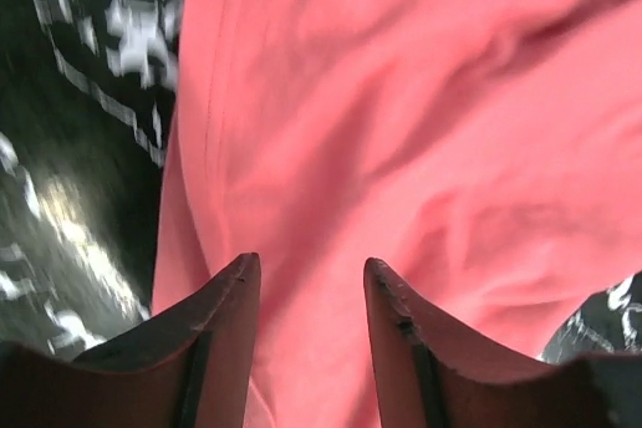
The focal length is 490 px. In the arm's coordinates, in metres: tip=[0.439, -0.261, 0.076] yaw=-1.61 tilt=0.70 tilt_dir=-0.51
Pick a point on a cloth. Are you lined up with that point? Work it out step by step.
Cloth: at (460, 95)
Where the gripper would land if lowered straight down: (269, 225)
Offset right in the picture ≈ 0.080 m
Offset up in the picture ≈ 0.051 m
Picture right, in the arm's axes = (cos(yaw), sin(yaw)) = (cos(-1.61), sin(-1.61)) = (-0.039, -0.999)
Picture up, in the arm's axes = (-sin(yaw), cos(yaw)) = (0.999, -0.039)
Move = offset right × picture right + offset up × picture up = 0.080 × (-0.039, -0.999) + 0.051 × (0.999, -0.039) = (0.048, -0.082) m
New position = tip + move = (0.439, -0.261) + (0.048, -0.082) = (0.487, -0.343) m
Length of the move = √(0.048² + (-0.082)²) = 0.095 m
Lined up (within 0.02 m)? 0.095 ≥ 0.02, so no
